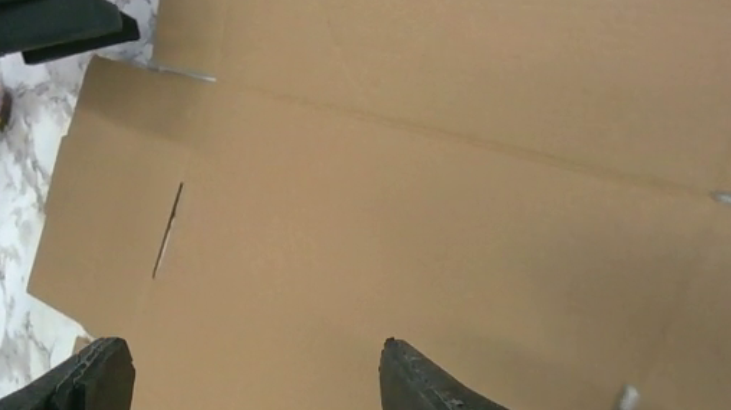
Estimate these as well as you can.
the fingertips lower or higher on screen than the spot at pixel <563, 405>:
higher
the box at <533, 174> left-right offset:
right: 9.7cm
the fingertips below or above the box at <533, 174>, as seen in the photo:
below
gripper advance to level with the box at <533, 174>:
8.8cm
